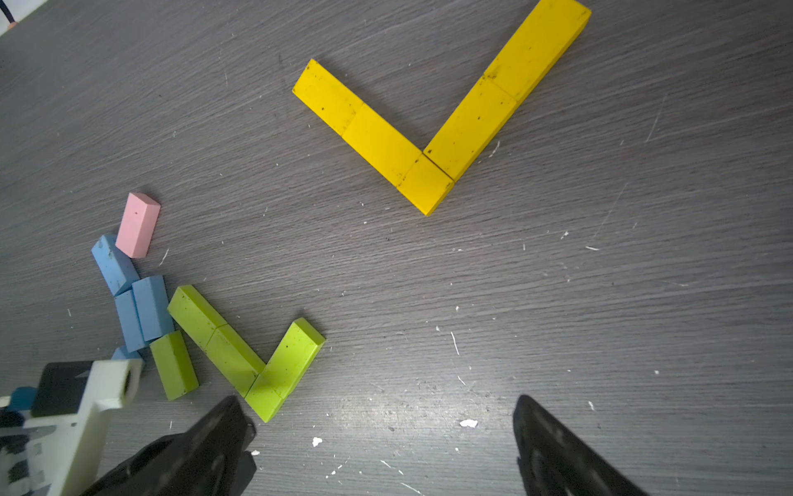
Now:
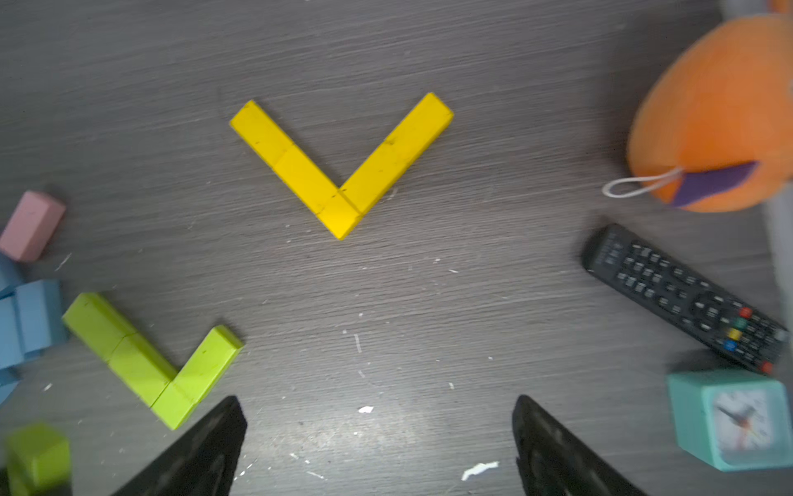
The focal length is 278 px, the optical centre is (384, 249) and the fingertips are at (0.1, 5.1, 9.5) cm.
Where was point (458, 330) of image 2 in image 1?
[601, 331]
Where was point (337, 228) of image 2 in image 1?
[422, 201]
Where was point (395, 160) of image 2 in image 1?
[501, 100]
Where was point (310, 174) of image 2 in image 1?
[385, 137]
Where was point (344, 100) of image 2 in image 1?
[423, 34]
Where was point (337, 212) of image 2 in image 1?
[421, 181]
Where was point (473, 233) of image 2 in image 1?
[624, 192]
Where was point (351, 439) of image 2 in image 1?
[452, 455]
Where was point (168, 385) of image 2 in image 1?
[257, 378]
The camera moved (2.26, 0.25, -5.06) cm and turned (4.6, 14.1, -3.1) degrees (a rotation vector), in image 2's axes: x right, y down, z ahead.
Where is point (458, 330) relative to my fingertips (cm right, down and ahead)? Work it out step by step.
In image 1: (601, 331)
Lens distortion: small
With the camera's turn undone = (601, 331) rotated by (-4.6, -14.1, 3.1) degrees = (506, 351)
Disparity in x = 506 − 458 = 48 px
Pixels from centre = 506 − 384 = 122 px
Depth = (focal length × move right − pixels from centre × move ahead) ÷ disparity = (278 × 2.26 − 122 × (-5.06)) ÷ 48 = (628.28 − (-617.32)) ÷ 48 = 1245.6 ÷ 48 = 25.9 cm
Right of the camera ≈ 6.9 cm
Down from the camera ≈ 7.0 cm
Offset = (right, down, depth) − fingertips = (6.9, 7.0, 25.9) − (0.1, 5.1, 9.5) = (6.8, 1.9, 16.4) cm
Is that point where the fingertips would close? no
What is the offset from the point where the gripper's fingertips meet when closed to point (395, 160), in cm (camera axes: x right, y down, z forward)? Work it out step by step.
In image 1: (501, 100)
Lens distortion: small
With the camera's turn undone = (501, 100) rotated by (-4.6, -14.1, 3.1) degrees = (430, 141)
Disparity in x = 430 − 395 = 35 px
Pixels from centre = 430 − 384 = 46 px
Depth = (focal length × move right − pixels from centre × move ahead) ÷ disparity = (278 × 2.26 − 46 × (-5.06)) ÷ 35 = (628.28 − (-232.76)) ÷ 35 = 861.04 ÷ 35 = 24.6 cm
Right of the camera ≈ 1.0 cm
Down from the camera ≈ -7.3 cm
Offset = (right, down, depth) − fingertips = (1.0, -7.3, 24.6) − (0.1, 5.1, 9.5) = (0.9, -12.4, 15.1) cm
Is that point where the fingertips would close? no
